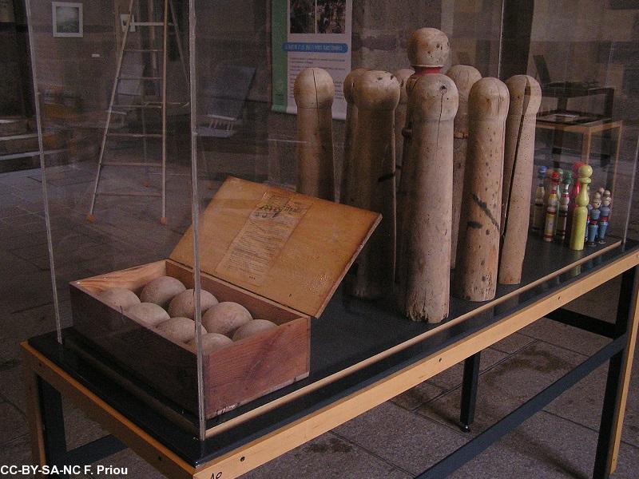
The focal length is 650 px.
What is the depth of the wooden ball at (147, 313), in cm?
94.6
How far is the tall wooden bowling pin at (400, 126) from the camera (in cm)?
127.7
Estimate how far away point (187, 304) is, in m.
0.969
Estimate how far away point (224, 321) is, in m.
0.958
